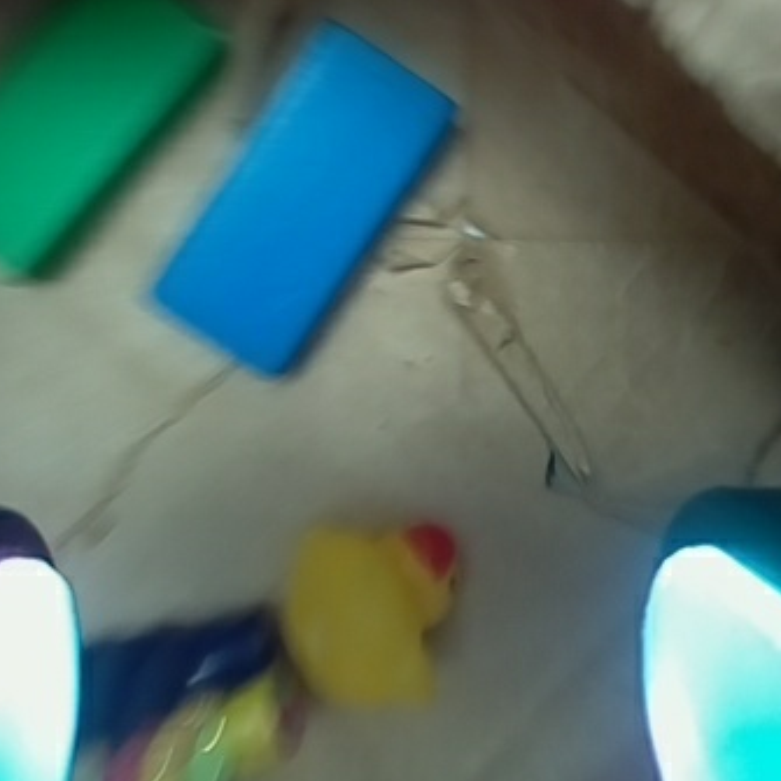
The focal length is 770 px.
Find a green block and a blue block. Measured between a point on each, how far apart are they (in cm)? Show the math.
Green block: pixel (71, 113), depth: about 14.4 cm
Blue block: pixel (306, 196), depth: about 13.8 cm
Gap across the image: about 4.8 cm
Depth gap = 14.4 - 13.8 = 0.6 cm
Distance = sqrt(gap across the image^2 + depth gap^2) = sqrt(4.8^2 + 0.6^2) = 4.8 cm
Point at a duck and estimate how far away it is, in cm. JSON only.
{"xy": [364, 609], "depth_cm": 13.5}
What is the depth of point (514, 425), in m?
0.150
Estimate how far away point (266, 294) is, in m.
0.138
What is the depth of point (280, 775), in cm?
14.4
